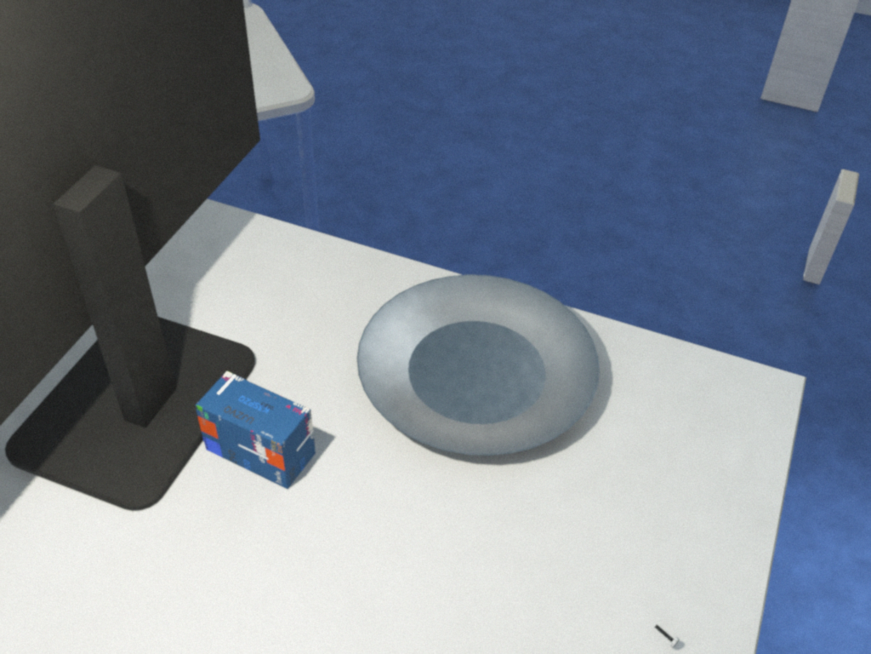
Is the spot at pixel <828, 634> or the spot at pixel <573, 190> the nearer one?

the spot at pixel <828, 634>

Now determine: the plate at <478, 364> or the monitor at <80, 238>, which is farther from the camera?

the plate

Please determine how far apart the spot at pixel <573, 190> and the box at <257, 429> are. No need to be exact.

~1.68m

